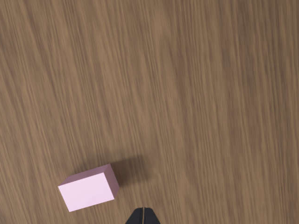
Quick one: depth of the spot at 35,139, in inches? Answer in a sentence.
In this image, the depth of the spot at 35,139 is roughly 7.5 in.
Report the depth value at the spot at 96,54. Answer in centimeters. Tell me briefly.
The spot at 96,54 is at a depth of 17.1 cm.
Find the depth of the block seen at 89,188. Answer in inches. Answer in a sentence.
The block seen at 89,188 is at a depth of 6.8 in.
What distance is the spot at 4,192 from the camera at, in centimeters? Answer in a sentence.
The range from the camera to the spot at 4,192 is 20.4 cm.
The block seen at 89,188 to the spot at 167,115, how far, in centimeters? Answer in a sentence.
Measured in 3D, the distance from the block seen at 89,188 to the spot at 167,115 is 9.3 cm.
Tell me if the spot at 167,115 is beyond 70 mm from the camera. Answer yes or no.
Yes.
